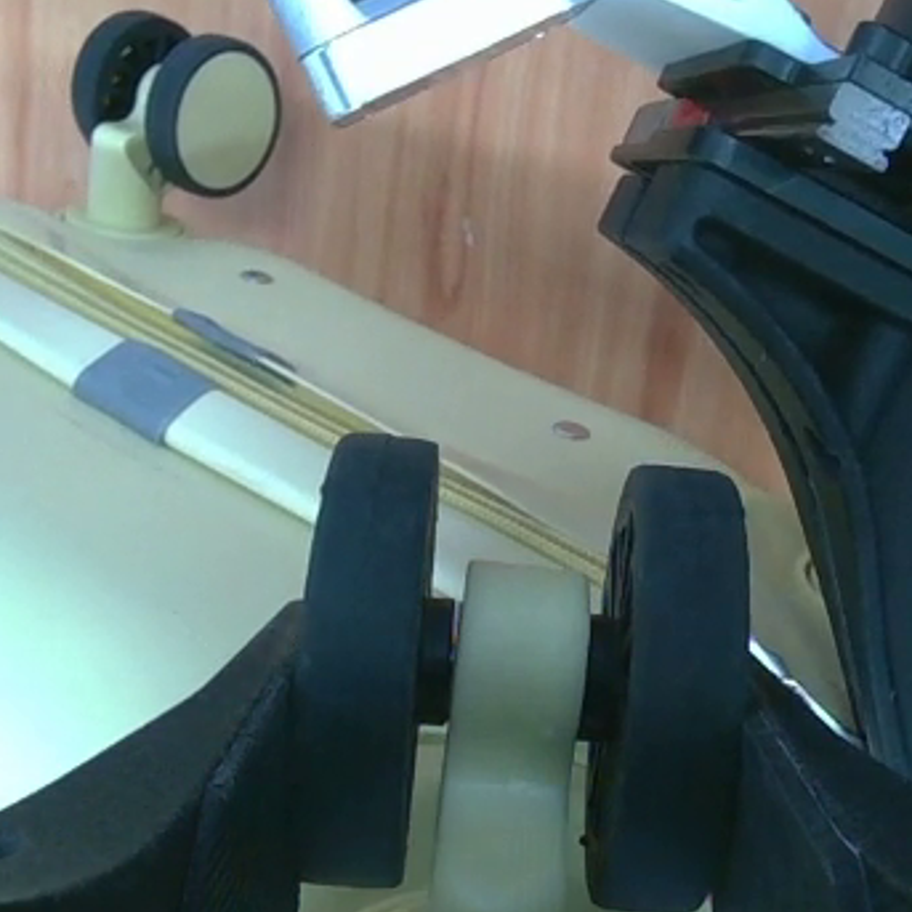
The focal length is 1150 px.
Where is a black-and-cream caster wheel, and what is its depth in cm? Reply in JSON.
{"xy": [368, 660], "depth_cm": 11.1}
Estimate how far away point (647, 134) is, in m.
0.18
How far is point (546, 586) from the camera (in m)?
0.12
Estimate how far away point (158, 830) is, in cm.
7.9
